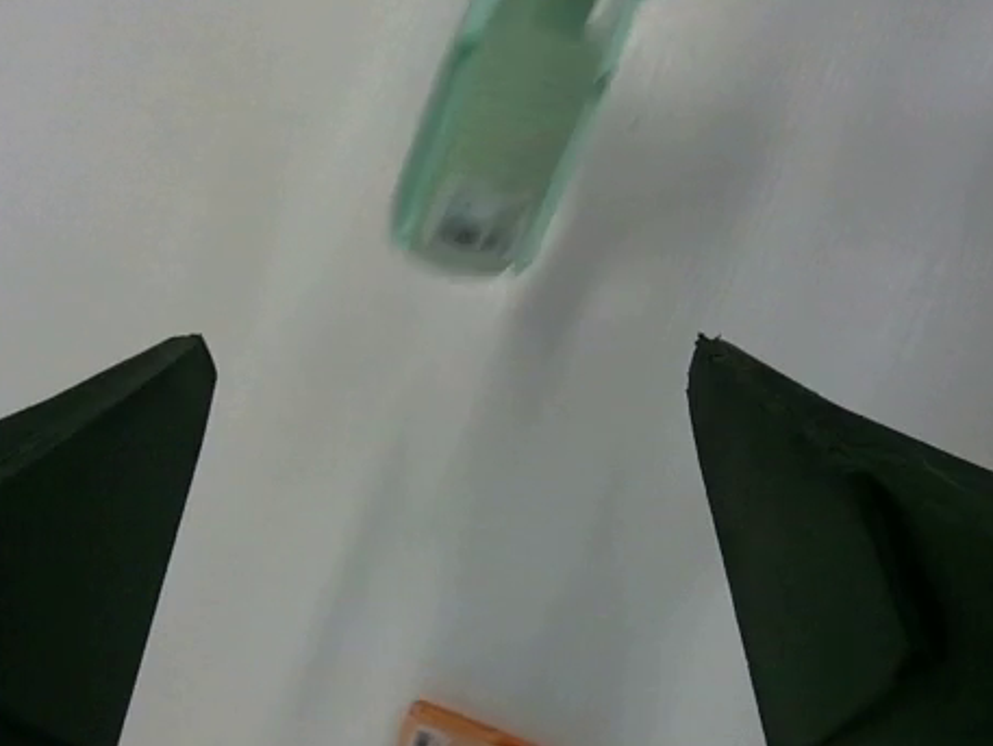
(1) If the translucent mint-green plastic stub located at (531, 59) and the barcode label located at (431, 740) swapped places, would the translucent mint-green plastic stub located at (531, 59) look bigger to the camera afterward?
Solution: No
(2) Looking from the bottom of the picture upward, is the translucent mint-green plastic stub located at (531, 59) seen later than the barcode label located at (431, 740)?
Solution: Yes
